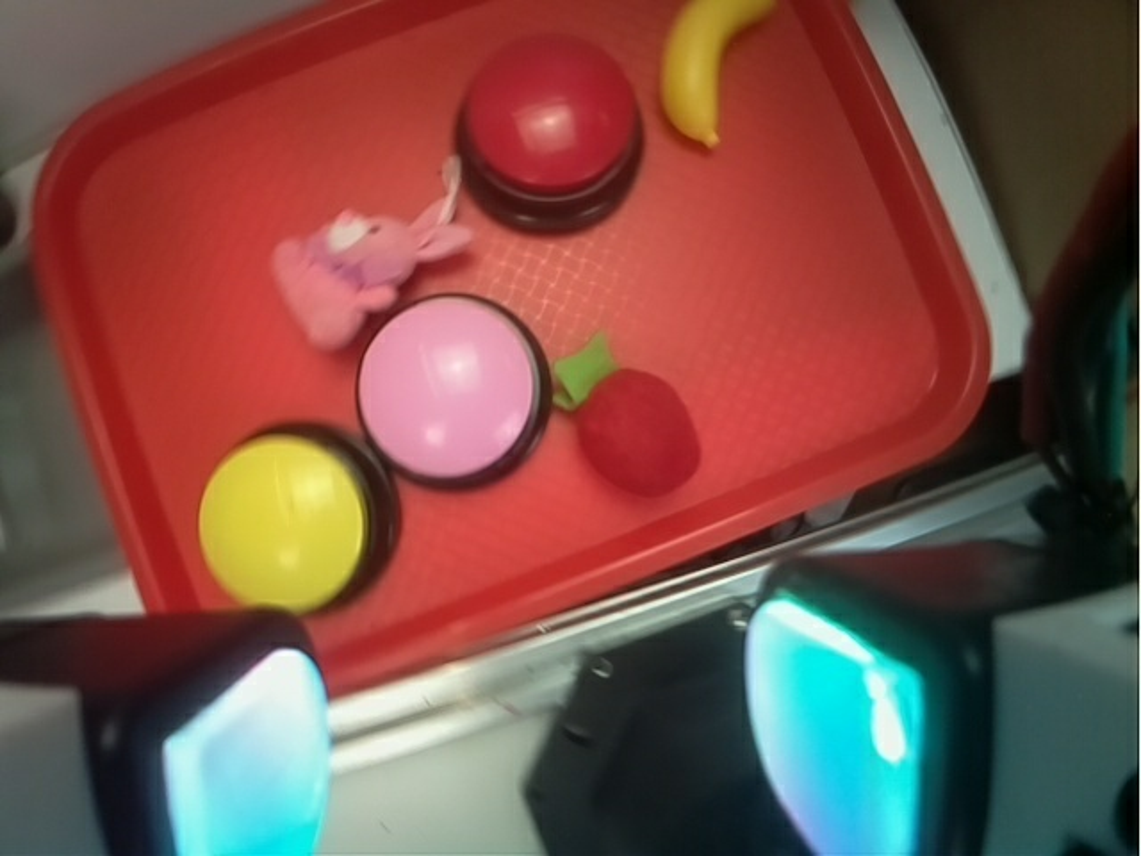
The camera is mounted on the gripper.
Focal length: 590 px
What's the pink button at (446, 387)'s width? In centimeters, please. It measures about 7.7 centimeters.
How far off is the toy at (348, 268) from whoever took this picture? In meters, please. Maybe 0.241 meters.
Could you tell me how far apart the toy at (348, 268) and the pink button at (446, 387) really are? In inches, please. I get 2.6 inches.
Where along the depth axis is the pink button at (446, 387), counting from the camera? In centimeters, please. 23.6 centimeters or so.
